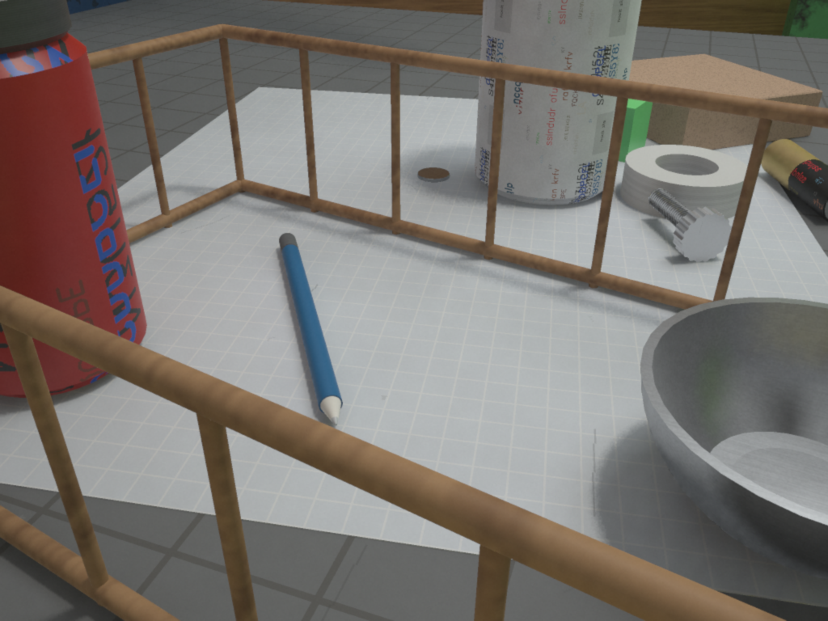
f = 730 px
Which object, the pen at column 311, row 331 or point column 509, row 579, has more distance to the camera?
pen at column 311, row 331
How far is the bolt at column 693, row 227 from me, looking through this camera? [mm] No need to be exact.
319
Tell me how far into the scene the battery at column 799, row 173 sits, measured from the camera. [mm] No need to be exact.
383
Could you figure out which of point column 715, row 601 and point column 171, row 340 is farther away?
point column 171, row 340
